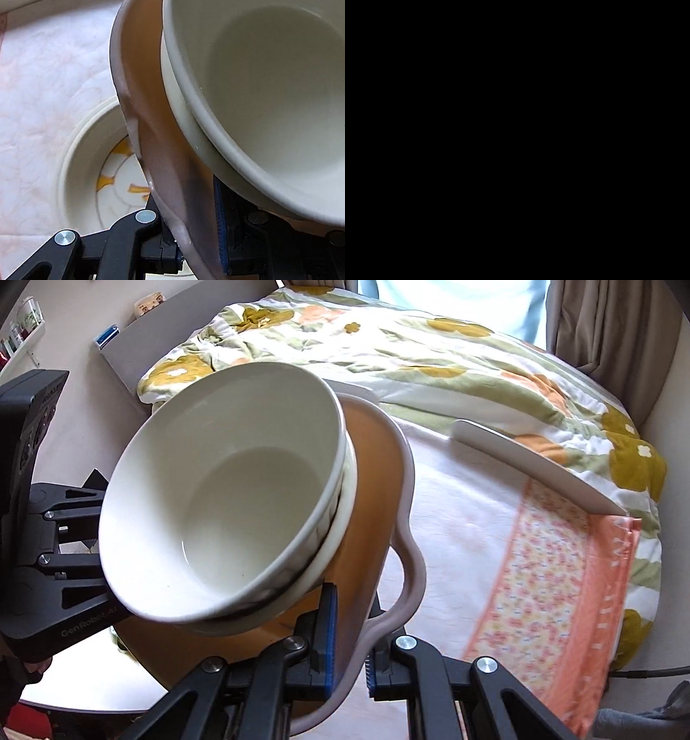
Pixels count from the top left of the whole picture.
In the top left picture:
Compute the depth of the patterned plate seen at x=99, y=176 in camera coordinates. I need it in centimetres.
Approximately 22 centimetres.
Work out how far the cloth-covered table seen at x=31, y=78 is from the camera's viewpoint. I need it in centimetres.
Estimated at 28 centimetres.
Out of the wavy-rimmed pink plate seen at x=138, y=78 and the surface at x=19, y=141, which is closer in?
The wavy-rimmed pink plate seen at x=138, y=78, it seems.
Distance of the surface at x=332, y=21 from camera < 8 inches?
yep
